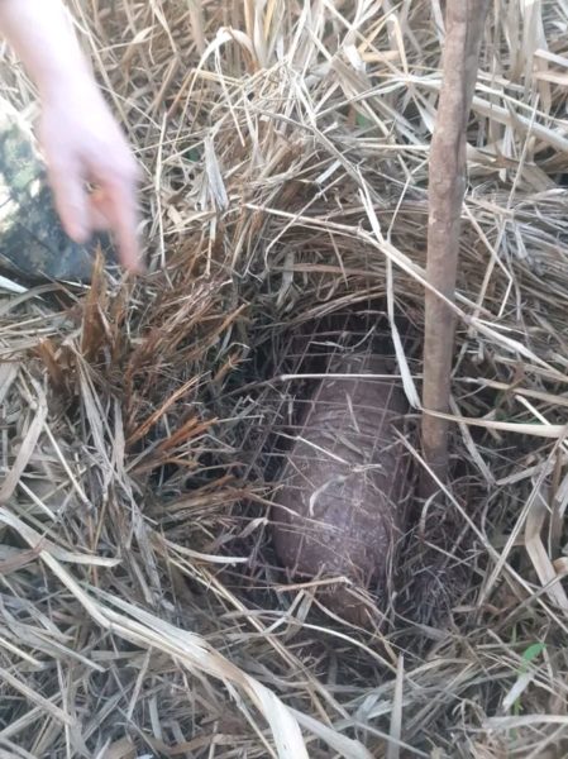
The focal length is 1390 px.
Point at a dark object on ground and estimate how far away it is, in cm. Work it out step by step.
Location: (347, 486)
Endpoints: (337, 612), (359, 354)
Size in the image = √((359 - 337)² + (612 - 354)²) = 259 px
True size ≈ 31.0 cm
Distance from the camera = focal length · true size / size in the image = 1390 · 31.0 / 259 = 166.4 cm
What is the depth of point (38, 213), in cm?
178.9
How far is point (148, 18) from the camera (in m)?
2.06
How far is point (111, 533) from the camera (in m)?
1.59
